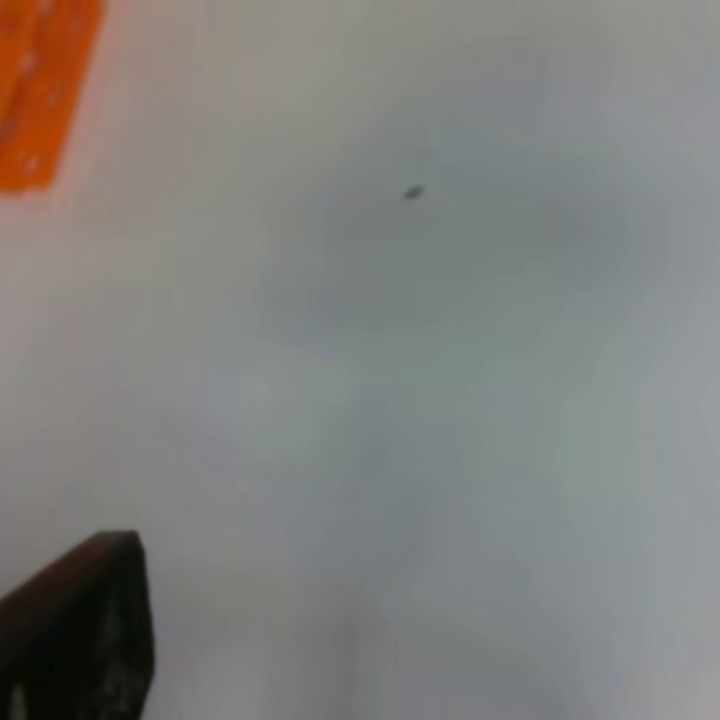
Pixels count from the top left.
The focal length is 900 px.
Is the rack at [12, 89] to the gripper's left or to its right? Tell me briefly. Aligning the TCP with the rack at [12, 89] requires a shift to the left.
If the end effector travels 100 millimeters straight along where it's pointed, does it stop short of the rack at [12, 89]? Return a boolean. True
